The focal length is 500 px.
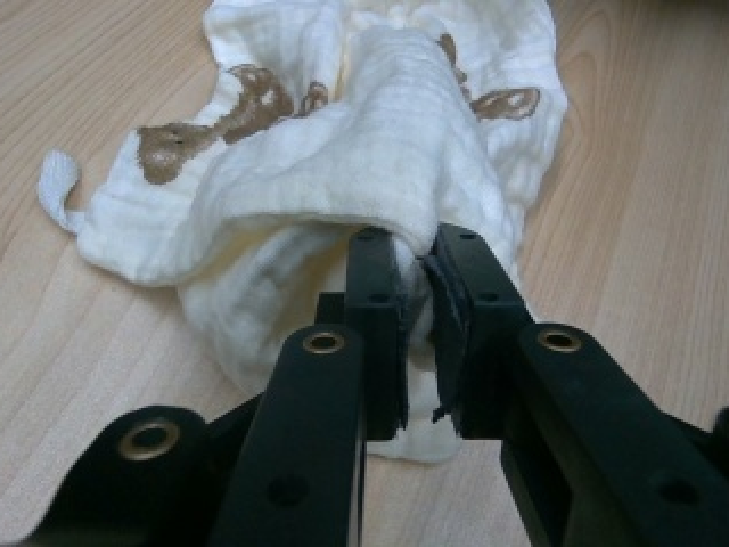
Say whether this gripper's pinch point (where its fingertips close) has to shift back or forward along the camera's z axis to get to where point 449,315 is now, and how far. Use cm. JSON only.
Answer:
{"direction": "back", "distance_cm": 2.7}

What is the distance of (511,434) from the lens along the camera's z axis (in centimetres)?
7.8

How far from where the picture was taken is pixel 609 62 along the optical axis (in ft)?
0.763

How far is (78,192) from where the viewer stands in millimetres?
164

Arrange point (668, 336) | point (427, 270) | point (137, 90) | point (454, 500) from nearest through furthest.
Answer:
point (427, 270) → point (454, 500) → point (668, 336) → point (137, 90)

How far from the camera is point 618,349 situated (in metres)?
0.159

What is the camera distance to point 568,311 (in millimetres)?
164

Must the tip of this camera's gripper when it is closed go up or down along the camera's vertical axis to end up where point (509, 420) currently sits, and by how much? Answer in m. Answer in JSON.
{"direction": "down", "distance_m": 0.022}

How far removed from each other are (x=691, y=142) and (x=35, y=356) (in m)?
0.259

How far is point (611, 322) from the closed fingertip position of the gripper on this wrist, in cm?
8.9

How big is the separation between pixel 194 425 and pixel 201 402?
0.080 m

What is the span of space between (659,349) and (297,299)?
12.7 cm

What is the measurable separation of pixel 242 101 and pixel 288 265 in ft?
0.338

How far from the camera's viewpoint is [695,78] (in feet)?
0.774

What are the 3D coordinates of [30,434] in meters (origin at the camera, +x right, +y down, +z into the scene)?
(-0.086, 0.041, 0.128)

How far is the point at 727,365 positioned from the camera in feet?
0.530

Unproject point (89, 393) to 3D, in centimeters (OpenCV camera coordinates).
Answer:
(-7.4, 3.2, 13.4)

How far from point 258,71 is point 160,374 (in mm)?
116

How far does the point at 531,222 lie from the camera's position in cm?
18.0

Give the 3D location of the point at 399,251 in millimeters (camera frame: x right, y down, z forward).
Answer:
(7, -4, 91)

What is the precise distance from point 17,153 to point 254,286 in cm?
12.2

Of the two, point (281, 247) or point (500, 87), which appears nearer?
point (281, 247)

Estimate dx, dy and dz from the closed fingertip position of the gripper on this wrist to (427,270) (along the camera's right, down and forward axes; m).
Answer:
(-0.001, -0.003, -0.020)

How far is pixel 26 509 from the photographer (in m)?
0.120

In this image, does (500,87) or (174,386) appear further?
(500,87)

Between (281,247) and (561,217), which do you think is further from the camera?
(561,217)

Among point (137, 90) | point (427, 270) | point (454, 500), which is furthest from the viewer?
point (137, 90)
